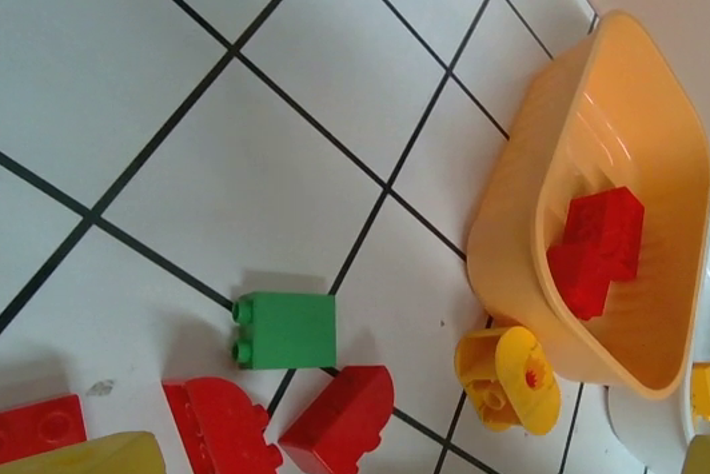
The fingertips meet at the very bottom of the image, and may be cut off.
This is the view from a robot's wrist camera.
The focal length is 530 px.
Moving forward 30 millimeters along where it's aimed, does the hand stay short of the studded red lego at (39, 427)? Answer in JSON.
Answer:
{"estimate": true}
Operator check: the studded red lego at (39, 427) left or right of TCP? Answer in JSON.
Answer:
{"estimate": "left"}
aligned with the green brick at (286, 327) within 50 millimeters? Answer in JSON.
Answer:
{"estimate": false}
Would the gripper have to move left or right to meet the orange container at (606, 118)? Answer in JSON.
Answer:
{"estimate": "right"}
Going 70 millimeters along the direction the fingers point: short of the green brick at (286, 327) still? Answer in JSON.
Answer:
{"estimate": true}
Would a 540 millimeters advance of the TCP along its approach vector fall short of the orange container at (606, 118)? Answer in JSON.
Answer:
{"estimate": false}
